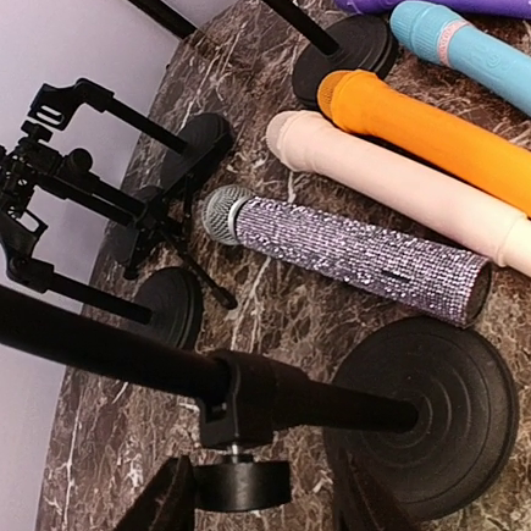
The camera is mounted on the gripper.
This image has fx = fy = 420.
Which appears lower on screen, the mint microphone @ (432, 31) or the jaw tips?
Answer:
The jaw tips
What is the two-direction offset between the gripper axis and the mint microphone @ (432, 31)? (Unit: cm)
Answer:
Right 12.1 cm, up 12.8 cm
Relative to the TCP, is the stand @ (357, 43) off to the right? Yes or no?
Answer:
Yes
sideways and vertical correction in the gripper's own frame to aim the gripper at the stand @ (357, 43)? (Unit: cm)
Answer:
Right 8.7 cm, up 12.1 cm
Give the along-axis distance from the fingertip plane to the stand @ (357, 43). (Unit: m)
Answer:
Roughly 0.313 m
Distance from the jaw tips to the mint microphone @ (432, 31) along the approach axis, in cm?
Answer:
Roughly 22.5 cm
